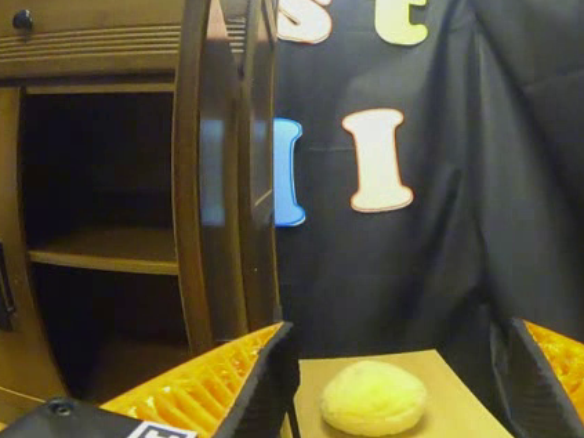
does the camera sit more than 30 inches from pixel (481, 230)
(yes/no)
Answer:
yes
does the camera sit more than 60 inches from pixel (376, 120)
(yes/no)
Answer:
no
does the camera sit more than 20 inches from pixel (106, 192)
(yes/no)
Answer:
yes
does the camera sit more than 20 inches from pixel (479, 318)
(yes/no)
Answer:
yes
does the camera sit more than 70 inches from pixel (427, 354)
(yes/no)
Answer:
no
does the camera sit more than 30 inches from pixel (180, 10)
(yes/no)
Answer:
no
